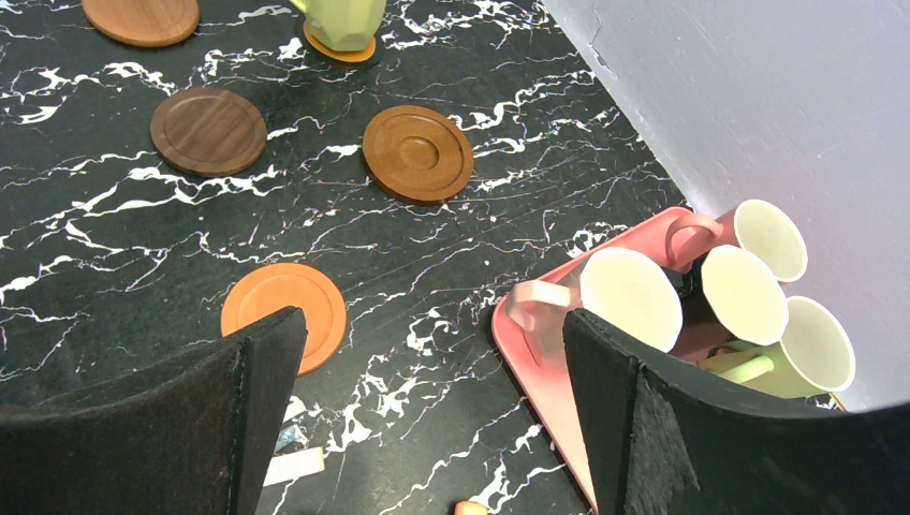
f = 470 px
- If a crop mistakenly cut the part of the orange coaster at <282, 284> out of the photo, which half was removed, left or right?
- Left
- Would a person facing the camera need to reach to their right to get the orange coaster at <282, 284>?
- Yes
